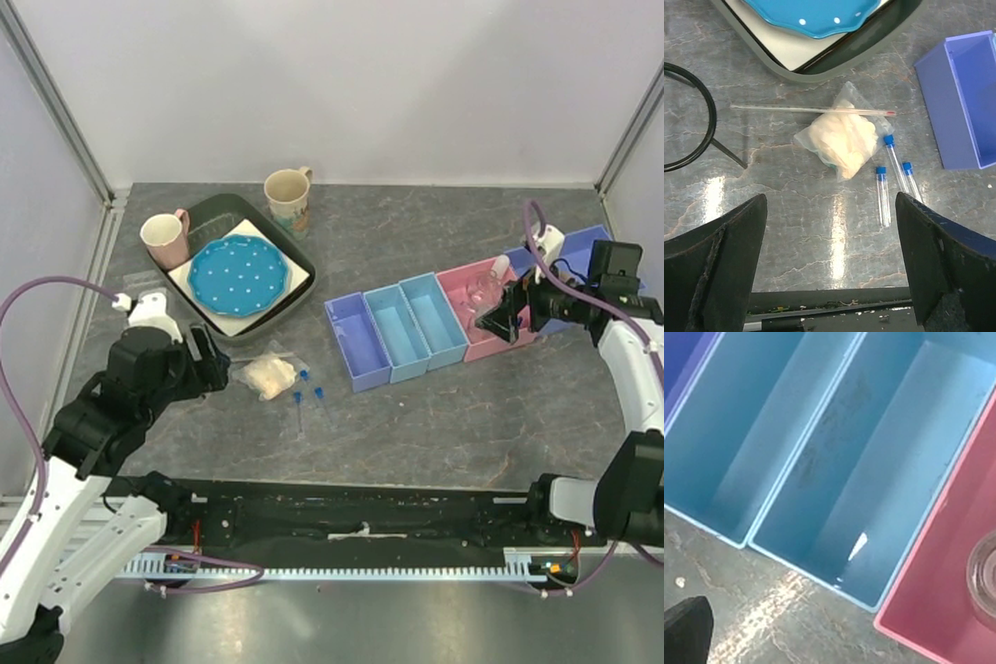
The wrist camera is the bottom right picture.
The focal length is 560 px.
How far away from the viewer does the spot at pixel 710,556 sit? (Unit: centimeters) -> 36.0
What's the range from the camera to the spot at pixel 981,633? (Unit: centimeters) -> 29.3
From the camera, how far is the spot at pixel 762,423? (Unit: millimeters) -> 369
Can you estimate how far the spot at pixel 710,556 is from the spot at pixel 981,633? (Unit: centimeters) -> 17.6
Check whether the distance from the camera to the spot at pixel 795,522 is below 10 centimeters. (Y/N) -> N
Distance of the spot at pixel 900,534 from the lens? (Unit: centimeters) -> 32.2
